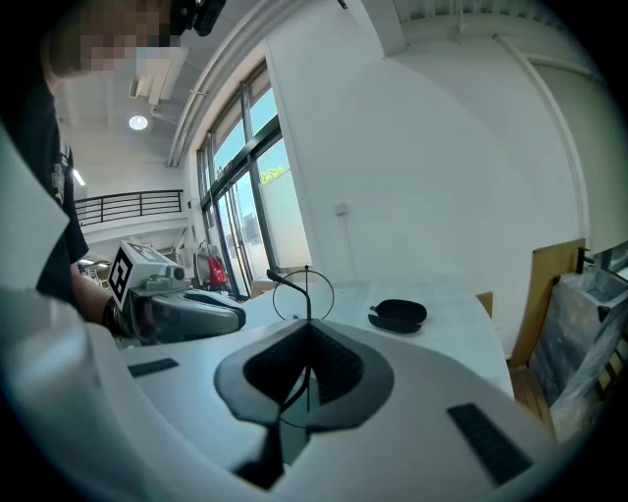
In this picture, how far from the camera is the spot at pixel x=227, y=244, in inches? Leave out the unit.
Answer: 115.1
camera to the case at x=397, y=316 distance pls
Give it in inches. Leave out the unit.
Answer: 16.6
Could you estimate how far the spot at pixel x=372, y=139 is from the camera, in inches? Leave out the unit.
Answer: 33.1
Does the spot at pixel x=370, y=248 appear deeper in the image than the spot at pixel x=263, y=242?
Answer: no
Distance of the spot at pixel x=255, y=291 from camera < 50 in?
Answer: no
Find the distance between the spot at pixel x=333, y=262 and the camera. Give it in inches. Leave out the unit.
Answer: 47.9
